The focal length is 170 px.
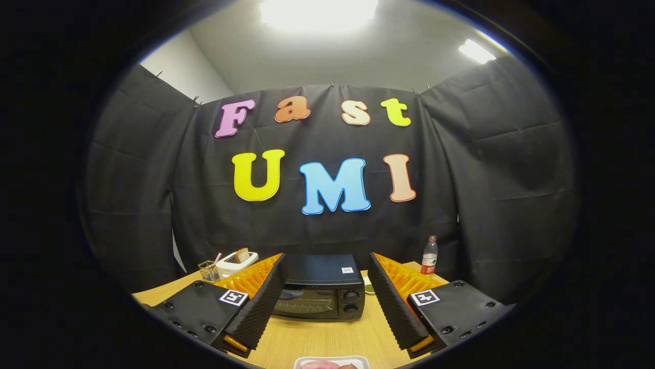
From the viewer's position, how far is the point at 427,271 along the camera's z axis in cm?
47.6

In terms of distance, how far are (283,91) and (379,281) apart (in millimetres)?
1213

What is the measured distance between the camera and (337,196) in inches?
31.31

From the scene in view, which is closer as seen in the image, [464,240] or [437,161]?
[464,240]

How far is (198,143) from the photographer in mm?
761

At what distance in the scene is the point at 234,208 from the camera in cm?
74.9

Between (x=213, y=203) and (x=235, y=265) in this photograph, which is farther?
(x=213, y=203)

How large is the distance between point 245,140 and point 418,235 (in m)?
1.162

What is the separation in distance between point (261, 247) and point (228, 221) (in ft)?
0.776

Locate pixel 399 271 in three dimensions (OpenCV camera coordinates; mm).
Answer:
(49, 71, 98)

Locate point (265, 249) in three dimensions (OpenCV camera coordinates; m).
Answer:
(-0.337, 0.361, 0.732)

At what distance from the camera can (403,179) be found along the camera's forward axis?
82.6 cm

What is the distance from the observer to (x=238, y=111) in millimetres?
850

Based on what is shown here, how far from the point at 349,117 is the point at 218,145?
811mm

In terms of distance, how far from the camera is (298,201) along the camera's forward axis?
784mm

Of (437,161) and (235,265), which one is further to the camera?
(437,161)

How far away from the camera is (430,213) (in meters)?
0.778
